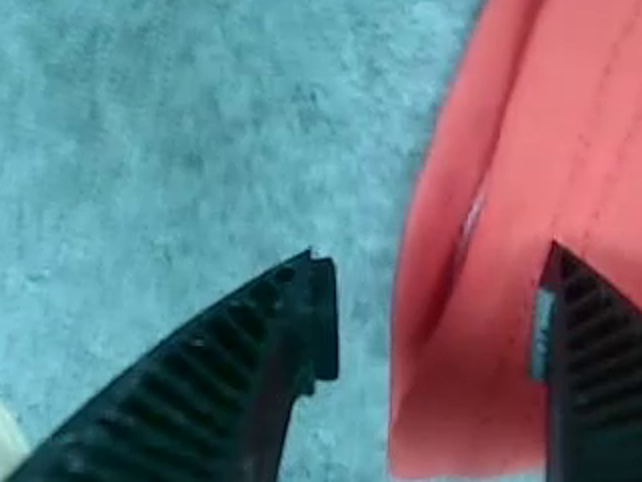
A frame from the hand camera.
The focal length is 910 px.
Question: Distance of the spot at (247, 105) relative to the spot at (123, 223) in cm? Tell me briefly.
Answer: ~3 cm

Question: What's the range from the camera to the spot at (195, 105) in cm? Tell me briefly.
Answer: 14 cm from the camera.

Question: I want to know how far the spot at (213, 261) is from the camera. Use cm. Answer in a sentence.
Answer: Its depth is about 16 cm.

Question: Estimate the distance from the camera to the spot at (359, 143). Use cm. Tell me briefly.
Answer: About 14 cm from the camera.

